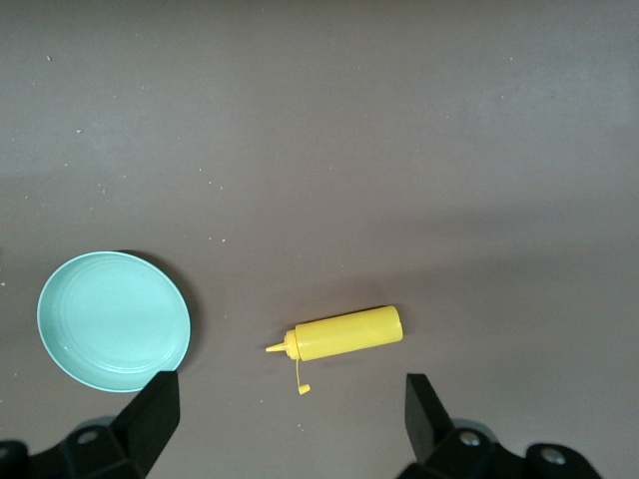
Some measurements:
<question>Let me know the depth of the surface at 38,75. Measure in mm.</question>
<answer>466</answer>
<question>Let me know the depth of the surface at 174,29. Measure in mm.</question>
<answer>460</answer>
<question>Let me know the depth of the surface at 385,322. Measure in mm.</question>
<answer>497</answer>
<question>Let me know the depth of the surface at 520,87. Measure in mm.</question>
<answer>483</answer>
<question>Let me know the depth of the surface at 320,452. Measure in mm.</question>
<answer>580</answer>
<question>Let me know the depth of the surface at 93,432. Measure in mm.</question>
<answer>106</answer>
